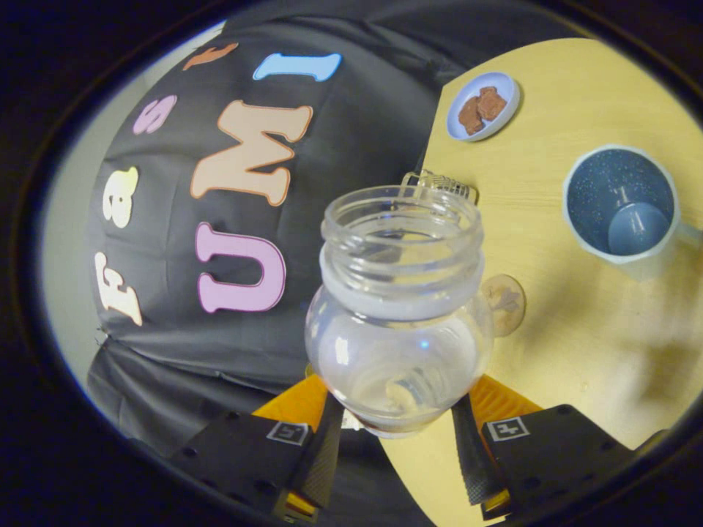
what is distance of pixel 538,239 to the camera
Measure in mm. 205 millimeters
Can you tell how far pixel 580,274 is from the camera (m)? 0.148 meters
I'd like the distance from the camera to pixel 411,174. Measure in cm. 35.9 centimeters
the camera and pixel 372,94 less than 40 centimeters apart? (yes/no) no
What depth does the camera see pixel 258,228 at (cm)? 65.5 centimeters
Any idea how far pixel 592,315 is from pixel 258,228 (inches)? 28.9 inches
